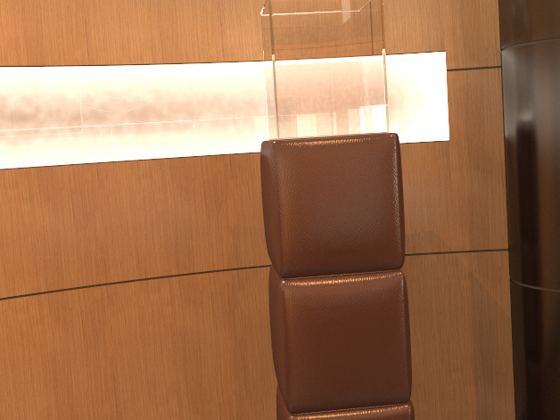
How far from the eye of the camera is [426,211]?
363cm

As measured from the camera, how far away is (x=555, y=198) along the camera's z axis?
8.62 ft

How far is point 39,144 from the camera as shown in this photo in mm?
3224

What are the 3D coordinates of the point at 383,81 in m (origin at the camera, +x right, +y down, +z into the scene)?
(0.37, -0.45, 2.77)

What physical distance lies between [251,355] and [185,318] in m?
0.35

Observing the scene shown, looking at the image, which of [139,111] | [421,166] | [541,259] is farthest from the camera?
[421,166]

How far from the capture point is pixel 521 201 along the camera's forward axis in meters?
2.76

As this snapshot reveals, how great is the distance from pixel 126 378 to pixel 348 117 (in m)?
1.53

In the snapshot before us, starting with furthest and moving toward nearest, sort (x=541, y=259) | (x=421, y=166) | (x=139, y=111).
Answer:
(x=421, y=166)
(x=139, y=111)
(x=541, y=259)

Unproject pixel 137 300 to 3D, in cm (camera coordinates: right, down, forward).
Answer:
(-61, 39, 343)

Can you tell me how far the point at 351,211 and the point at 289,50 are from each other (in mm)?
600

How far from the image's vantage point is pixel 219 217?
3.52 m

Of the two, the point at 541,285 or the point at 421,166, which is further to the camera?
the point at 421,166

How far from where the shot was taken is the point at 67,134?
10.7 feet

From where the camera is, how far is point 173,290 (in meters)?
3.48

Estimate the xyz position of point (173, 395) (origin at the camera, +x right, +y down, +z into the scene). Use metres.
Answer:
(-0.47, 0.82, 3.51)

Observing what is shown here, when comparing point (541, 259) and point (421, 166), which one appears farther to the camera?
point (421, 166)

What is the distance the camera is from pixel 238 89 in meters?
3.50

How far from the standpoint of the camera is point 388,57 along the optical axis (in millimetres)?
3571

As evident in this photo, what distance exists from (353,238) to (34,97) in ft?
4.71

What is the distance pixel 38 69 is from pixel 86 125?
0.29 metres

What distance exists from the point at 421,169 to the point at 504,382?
107cm
